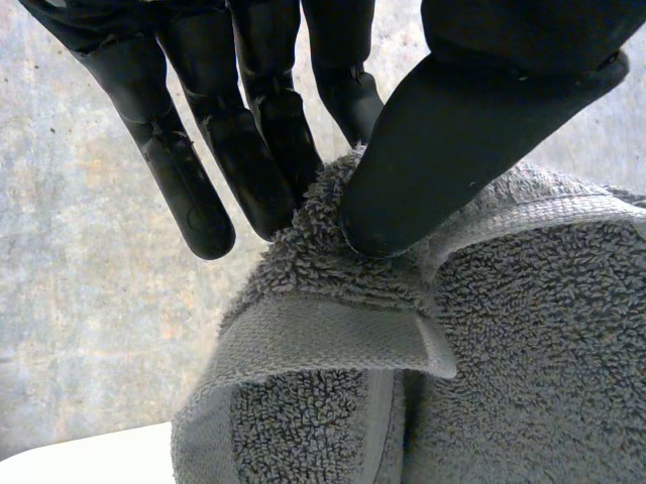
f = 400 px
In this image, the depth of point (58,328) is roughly 59.3 centimetres.
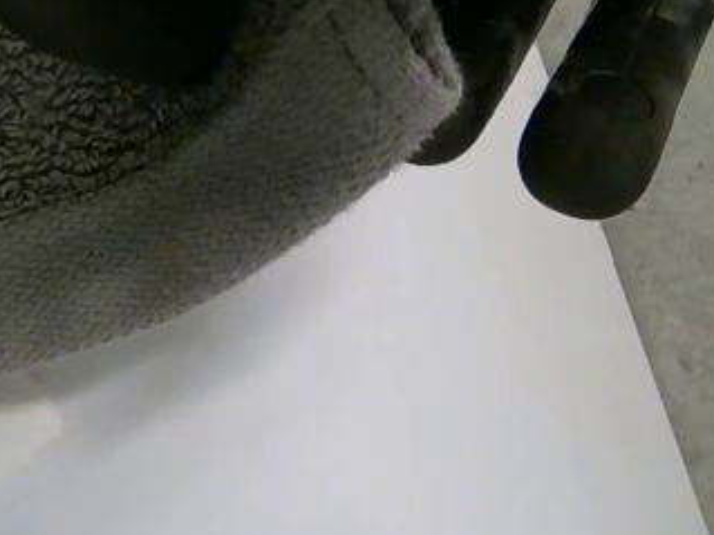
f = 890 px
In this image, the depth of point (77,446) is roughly 17.2 centimetres.
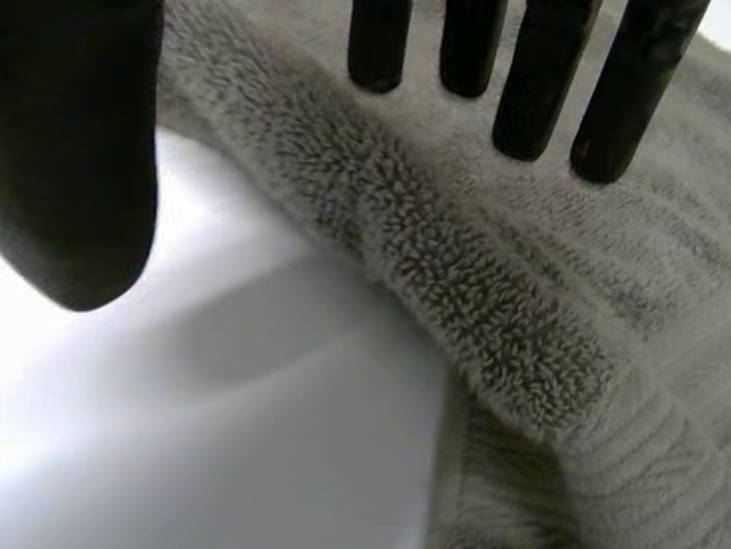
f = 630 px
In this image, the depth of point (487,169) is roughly 22.8 centimetres.
